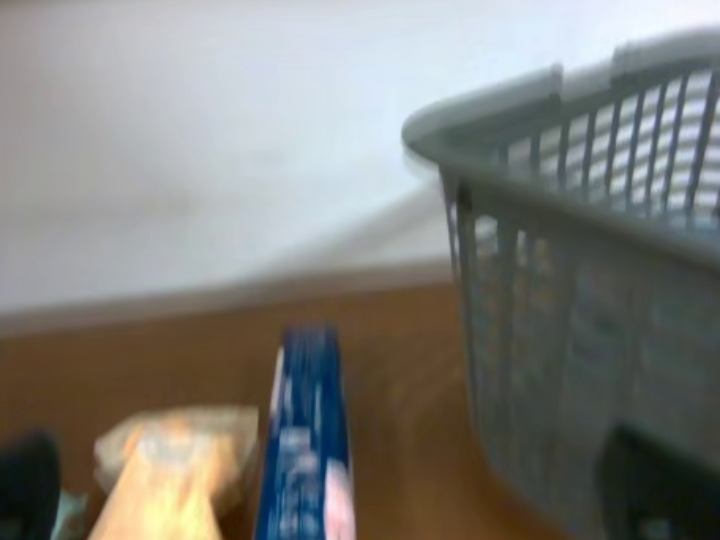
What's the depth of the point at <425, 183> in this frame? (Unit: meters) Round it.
Roughly 0.66 m from the viewpoint.

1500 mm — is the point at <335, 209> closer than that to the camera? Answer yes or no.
yes

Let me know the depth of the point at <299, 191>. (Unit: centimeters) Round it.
Its depth is about 64 cm.

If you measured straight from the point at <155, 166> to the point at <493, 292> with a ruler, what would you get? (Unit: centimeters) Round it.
47 cm or so.

